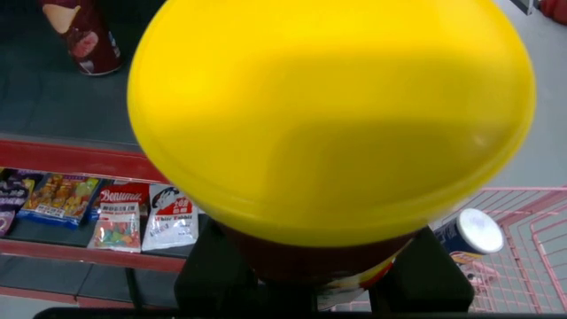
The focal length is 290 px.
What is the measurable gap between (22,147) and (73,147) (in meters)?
0.067

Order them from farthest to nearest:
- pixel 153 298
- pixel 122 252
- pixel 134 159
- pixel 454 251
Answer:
pixel 153 298
pixel 122 252
pixel 454 251
pixel 134 159

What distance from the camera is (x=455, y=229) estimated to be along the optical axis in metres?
0.431

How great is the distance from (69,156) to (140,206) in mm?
385

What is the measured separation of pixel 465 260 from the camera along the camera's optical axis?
45.4 centimetres

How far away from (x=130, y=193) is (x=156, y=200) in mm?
70

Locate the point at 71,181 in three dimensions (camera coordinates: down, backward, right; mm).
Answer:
(46, -760, -547)

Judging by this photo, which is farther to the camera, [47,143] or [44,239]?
[44,239]

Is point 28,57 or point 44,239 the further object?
point 44,239

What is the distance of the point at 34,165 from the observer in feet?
1.219

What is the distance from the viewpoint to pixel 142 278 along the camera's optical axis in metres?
1.014

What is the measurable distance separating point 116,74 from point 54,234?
1.629 ft

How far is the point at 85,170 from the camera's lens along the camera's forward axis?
1.200 feet

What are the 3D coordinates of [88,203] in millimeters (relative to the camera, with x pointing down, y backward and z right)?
(100, -729, -483)

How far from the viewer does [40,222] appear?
717 mm

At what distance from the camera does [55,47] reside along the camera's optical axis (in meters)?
0.485

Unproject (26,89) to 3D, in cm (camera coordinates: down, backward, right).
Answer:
(-10.9, -42.4, -37.1)

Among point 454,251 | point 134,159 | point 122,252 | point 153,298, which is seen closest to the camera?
point 134,159

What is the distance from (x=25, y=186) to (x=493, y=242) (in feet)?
3.394

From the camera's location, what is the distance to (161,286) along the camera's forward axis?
1.002 meters

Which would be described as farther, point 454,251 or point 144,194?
point 144,194

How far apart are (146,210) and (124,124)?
0.405m

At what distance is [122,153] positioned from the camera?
13.78 inches
